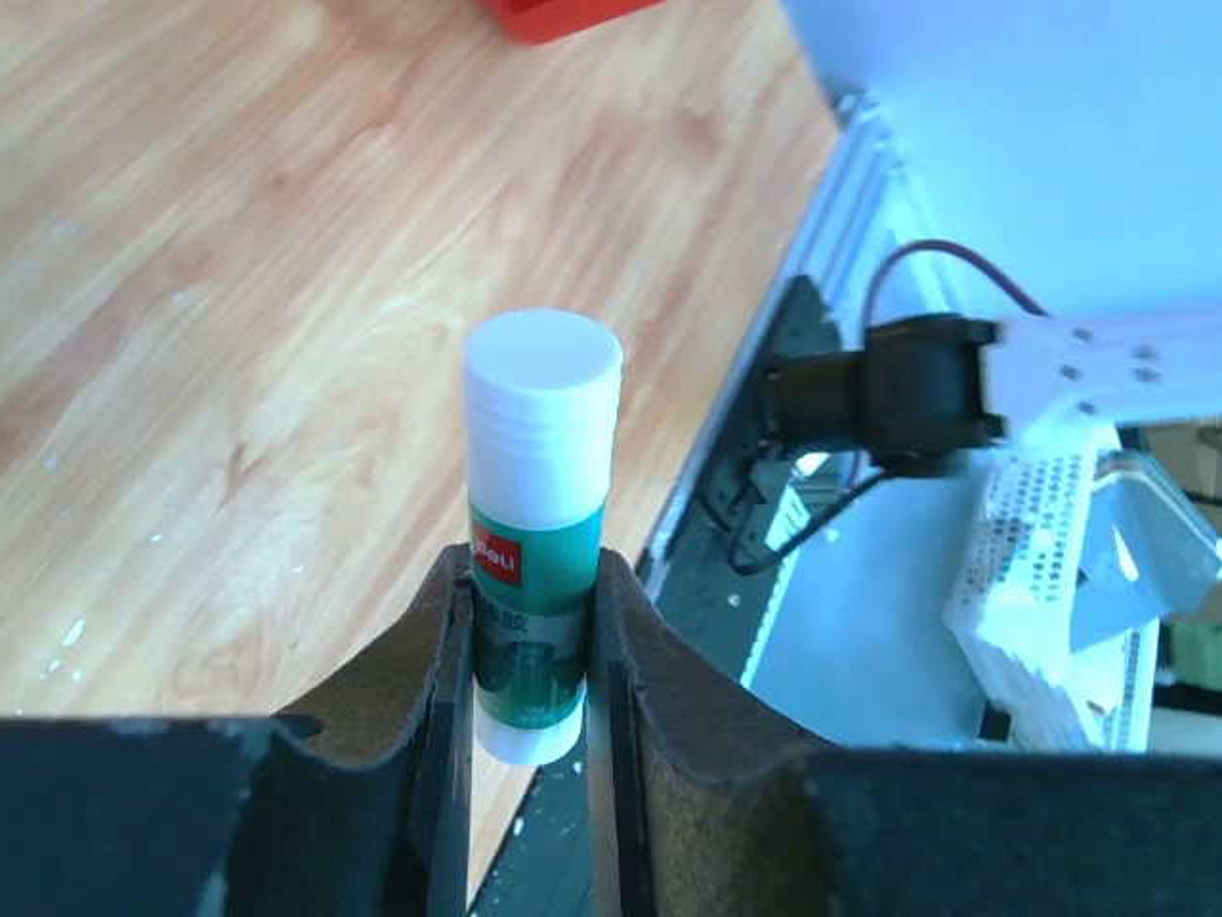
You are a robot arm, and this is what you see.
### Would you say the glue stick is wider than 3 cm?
no

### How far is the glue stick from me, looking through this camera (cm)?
approximately 9.8 cm

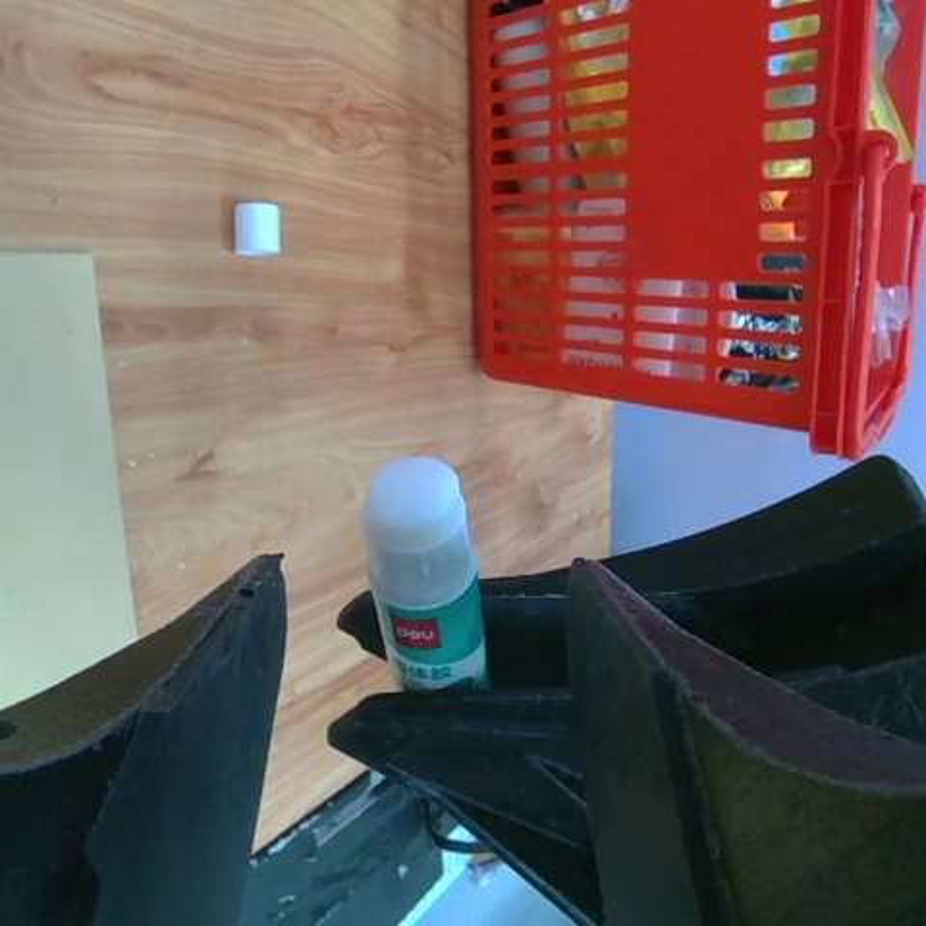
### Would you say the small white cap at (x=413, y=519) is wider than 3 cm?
no

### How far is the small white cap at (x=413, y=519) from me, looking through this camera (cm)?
approximately 13.6 cm

